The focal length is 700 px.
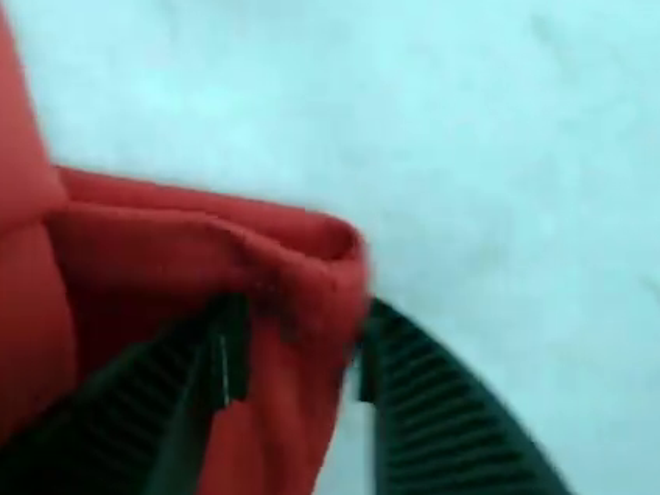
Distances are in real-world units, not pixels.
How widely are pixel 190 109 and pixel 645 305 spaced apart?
0.304 ft

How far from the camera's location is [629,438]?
15.2cm

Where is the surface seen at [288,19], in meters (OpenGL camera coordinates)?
(-0.007, 0.037, -0.112)

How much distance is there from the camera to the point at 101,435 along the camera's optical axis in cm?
9.4

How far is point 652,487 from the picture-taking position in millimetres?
158

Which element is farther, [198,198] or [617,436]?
[617,436]

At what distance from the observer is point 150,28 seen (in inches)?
4.42

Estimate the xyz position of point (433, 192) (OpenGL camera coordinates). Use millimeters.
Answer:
(18, 10, -126)

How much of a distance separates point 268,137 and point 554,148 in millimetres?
50

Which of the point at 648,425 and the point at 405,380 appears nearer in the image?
the point at 405,380

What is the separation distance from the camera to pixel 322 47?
0.374 feet

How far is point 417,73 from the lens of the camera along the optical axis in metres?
0.117

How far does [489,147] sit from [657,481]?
86 mm

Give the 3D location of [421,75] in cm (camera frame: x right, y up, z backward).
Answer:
(1.5, 2.9, -11.7)

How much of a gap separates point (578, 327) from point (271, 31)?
0.266 feet

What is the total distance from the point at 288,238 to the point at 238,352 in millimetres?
22

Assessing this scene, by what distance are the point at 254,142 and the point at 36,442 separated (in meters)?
0.059

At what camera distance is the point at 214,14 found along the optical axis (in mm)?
112

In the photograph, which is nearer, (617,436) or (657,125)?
(657,125)

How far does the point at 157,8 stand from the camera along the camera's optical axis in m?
0.111

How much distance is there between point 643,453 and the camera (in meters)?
0.154
